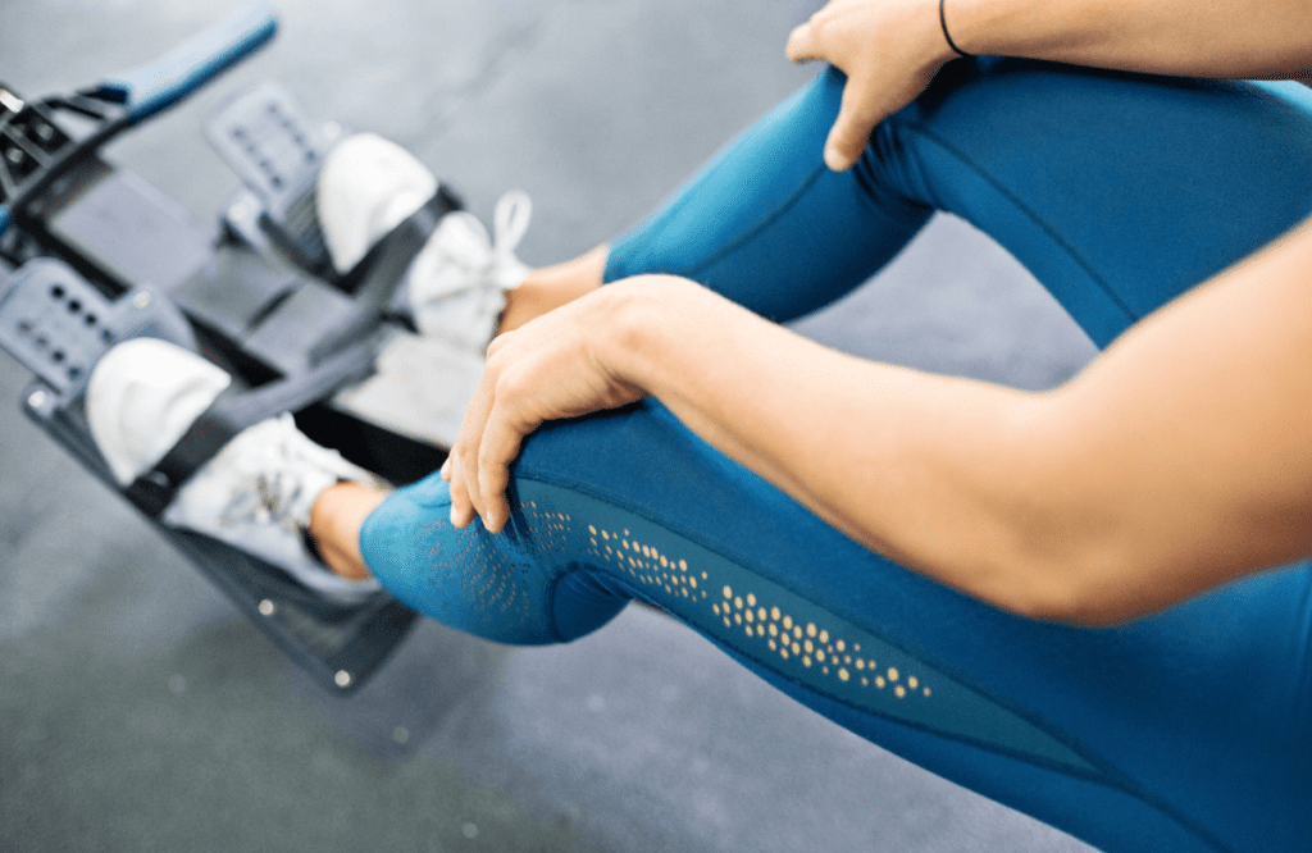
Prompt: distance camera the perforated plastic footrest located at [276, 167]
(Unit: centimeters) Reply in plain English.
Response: Close to 76.6 cm.

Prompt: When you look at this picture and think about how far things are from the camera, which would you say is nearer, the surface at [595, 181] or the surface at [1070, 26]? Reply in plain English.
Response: That's the surface at [1070, 26].

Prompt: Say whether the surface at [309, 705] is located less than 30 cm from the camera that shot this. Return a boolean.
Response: false

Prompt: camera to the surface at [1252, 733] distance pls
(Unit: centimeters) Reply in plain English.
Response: Depth: 34.4 cm.

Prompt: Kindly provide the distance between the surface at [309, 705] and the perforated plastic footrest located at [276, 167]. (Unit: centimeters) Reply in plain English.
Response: About 39.5 cm.

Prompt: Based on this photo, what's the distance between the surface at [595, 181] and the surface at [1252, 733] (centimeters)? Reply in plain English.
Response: It comes to 79.1 cm.

